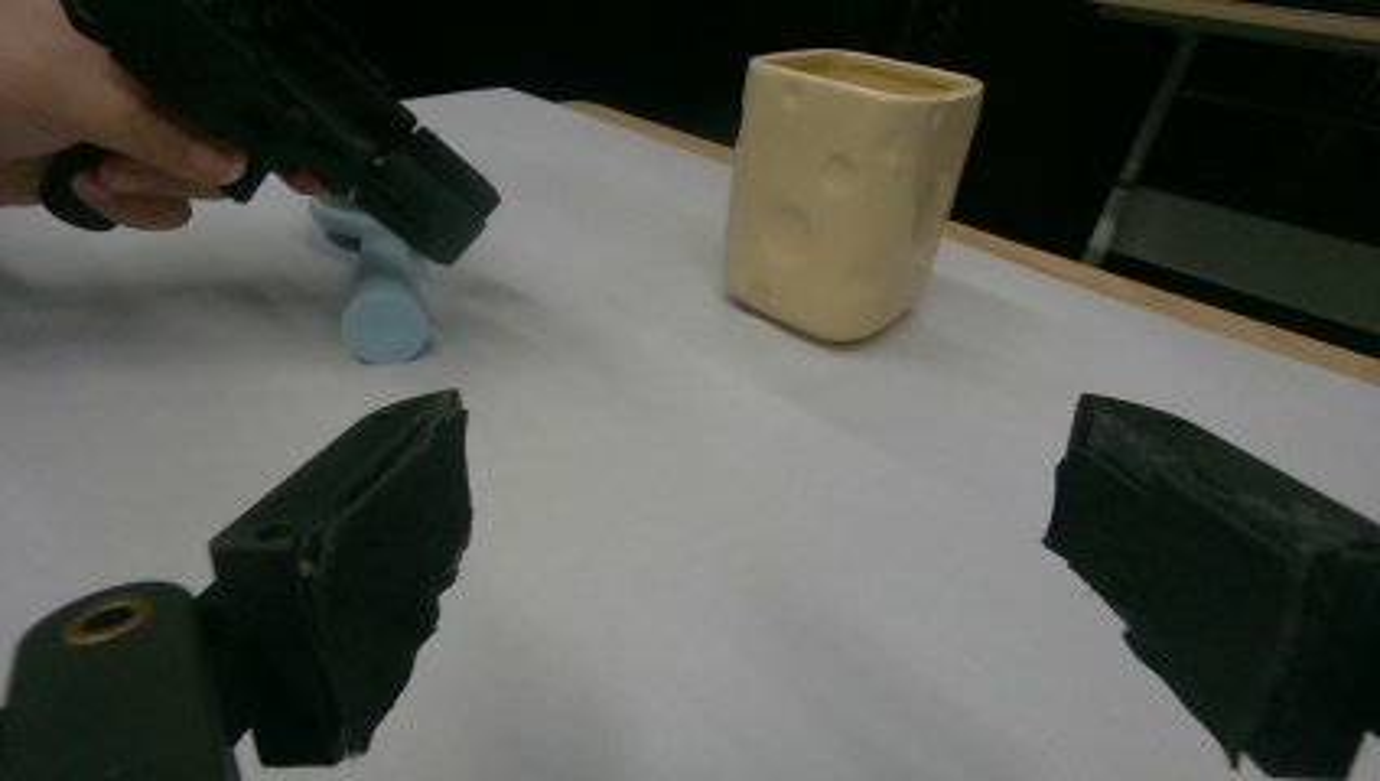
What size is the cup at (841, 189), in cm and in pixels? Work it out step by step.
True size ~ 13.4 cm
Edges: (810, 333), (870, 56)
Size in the image = sqrt((870 - 810)**2 + (333 - 56)**2) = 283 px
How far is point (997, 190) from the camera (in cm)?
162.8
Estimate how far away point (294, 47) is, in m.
0.246
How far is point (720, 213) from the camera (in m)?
0.457
